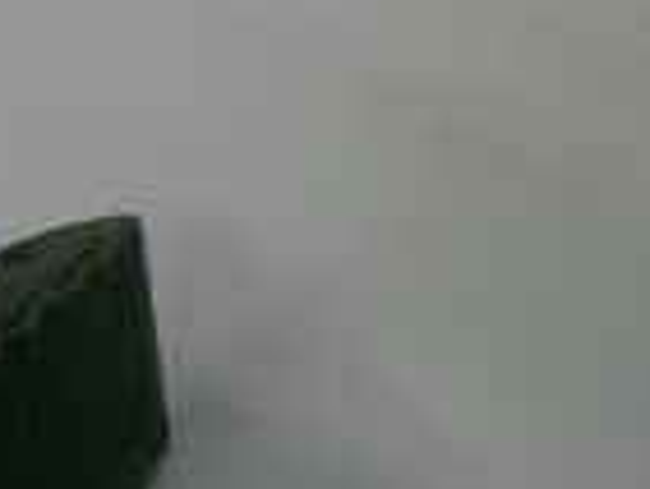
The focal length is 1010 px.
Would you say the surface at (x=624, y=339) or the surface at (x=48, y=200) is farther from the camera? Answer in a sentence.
The surface at (x=48, y=200) lies farther out.

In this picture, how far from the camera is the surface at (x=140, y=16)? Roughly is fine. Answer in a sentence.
I'd estimate 13 centimeters.

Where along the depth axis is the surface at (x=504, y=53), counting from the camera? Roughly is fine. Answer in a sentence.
The depth is 12 centimeters.

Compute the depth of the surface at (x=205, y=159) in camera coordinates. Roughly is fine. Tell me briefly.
12 centimeters or so.

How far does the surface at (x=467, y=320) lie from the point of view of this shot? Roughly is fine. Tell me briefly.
Estimated at 10 centimeters.

